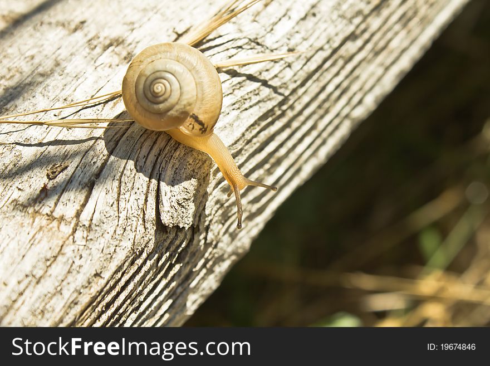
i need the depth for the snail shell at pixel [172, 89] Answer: 9.2 cm
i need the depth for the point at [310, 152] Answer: 11.4 cm
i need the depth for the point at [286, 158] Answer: 11.0 cm
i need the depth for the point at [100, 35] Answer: 9.9 cm
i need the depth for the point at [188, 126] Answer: 9.2 cm
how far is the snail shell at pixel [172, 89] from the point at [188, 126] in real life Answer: 0.5 cm
